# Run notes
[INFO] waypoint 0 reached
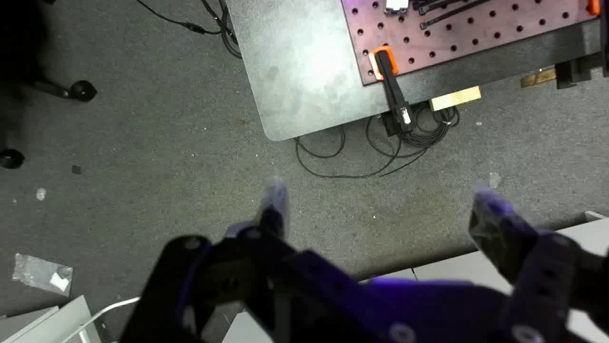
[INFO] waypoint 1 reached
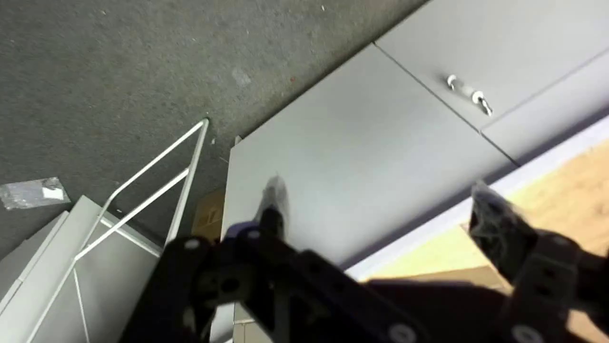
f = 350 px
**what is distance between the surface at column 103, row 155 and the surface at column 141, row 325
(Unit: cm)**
150 cm.

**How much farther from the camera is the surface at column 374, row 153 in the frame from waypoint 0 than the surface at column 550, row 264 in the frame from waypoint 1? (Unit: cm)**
110 cm.

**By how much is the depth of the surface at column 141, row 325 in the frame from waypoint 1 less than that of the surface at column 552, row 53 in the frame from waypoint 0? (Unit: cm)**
42 cm.

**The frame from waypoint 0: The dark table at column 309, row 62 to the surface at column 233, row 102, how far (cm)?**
77 cm.

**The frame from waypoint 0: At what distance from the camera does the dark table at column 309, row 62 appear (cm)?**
53 cm.

